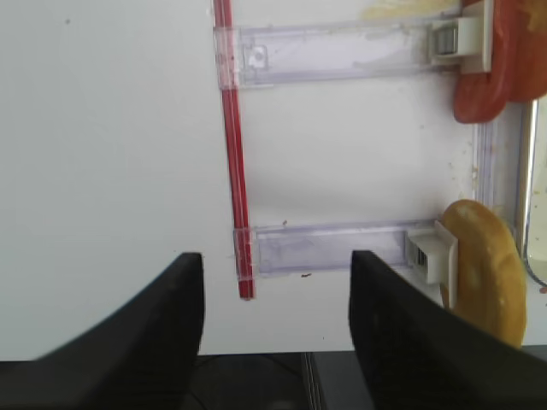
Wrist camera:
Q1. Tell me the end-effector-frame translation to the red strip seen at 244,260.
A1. 2.2 cm to the left, then 9.2 cm down, then 16.0 cm forward

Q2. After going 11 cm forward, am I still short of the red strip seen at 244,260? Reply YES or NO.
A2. YES

